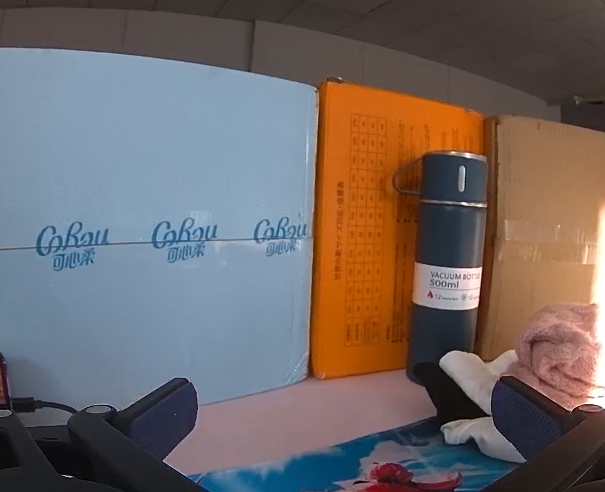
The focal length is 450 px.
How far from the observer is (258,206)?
367 mm

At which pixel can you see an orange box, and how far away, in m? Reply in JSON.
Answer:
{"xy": [363, 242], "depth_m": 0.422}

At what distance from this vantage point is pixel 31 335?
26.6 cm

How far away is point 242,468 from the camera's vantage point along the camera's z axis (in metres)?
0.260

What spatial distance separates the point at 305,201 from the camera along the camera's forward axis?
39.5 cm

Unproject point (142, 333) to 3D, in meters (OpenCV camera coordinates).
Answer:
(-0.118, 0.063, 0.315)

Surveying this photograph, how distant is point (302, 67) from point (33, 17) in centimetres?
251.1

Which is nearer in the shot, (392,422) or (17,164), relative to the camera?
(17,164)

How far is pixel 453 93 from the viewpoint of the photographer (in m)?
4.609

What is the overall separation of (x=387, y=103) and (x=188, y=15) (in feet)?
12.680

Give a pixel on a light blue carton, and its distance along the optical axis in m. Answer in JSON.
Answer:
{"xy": [83, 217], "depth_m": 0.286}

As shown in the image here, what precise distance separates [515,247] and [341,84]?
0.245 metres

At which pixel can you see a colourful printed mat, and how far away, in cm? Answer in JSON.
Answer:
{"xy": [344, 467], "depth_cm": 26.3}

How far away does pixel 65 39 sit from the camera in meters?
3.159

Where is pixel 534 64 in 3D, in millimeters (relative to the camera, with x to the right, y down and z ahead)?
(2357, -1938, 4028)

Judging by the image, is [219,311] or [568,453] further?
[219,311]

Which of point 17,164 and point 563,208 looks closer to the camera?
point 17,164

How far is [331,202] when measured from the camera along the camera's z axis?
40.8 cm

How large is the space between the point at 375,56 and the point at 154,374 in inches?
176.68

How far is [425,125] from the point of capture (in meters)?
0.438

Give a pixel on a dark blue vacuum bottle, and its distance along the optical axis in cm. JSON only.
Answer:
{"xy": [448, 266], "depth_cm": 38.6}
